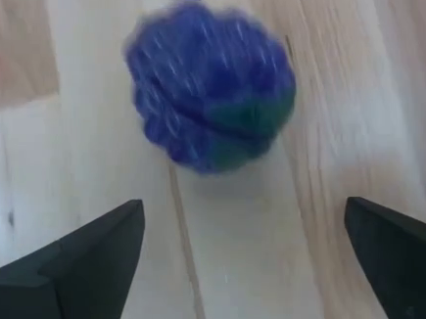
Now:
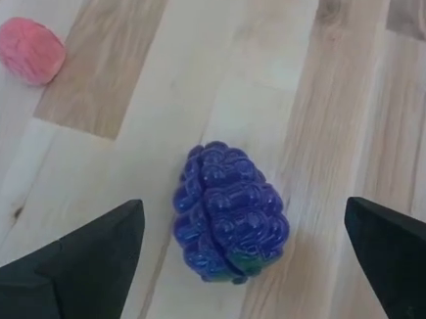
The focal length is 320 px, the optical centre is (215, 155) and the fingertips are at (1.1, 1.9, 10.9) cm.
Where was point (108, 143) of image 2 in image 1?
[54, 99]
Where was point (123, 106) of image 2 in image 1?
[48, 50]
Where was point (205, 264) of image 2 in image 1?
[200, 153]
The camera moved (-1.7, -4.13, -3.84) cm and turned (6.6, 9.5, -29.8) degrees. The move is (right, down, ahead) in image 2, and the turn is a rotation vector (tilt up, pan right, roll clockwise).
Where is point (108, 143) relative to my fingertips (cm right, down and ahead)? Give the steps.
Same point in image 1: (54, 99)
Lens distortion: small
With the camera's turn undone = (54, 99) rotated by (-6.6, -9.5, 29.8) degrees = (34, 41)
Parallax in y = 41 - 143 = -102 px
Pixels from centre = 41 - 155 = -114 px
Depth = (focal length * move down - pixels from centre * move ahead) / parallax = (320 * (-4.13) - (-114) * (-3.84)) / (-102) = (-1321.6 - 437.76) / (-102) = -1759.36 / (-102) = 17.2 cm
Right of the camera = (x - centre x) * depth / focal length = (108 - 215) * 17.2 / 320 = -5.8 cm
Down from the camera = (y - centre y) * depth / focal length = (143 - 155) * 17.2 / 320 = -0.6 cm
From the fingertips = (right, down, depth) - fingertips = (-5.8, -0.6, 17.2) - (1.1, 1.9, 10.9) = (-6.9, -2.5, 6.3) cm
Between the fingers? no
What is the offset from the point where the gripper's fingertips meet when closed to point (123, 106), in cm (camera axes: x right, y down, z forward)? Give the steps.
Same point in image 1: (48, 50)
Lens distortion: small
With the camera's turn undone = (48, 50) rotated by (-6.6, -9.5, 29.8) degrees = (58, -4)
Parallax in y = -4 - 106 = -110 px
Pixels from centre = -4 - 155 = -159 px
Depth = (focal length * move down - pixels from centre * move ahead) / parallax = (320 * (-4.13) - (-159) * (-3.84)) / (-110) = (-1321.6 - 610.56) / (-110) = -1932.16 / (-110) = 17.6 cm
Right of the camera = (x - centre x) * depth / focal length = (123 - 215) * 17.6 / 320 = -5.1 cm
Down from the camera = (y - centre y) * depth / focal length = (106 - 155) * 17.6 / 320 = -2.7 cm
From the fingertips = (right, down, depth) - fingertips = (-5.1, -2.7, 17.6) - (1.1, 1.9, 10.9) = (-6.2, -4.6, 6.7) cm
Between the fingers? no
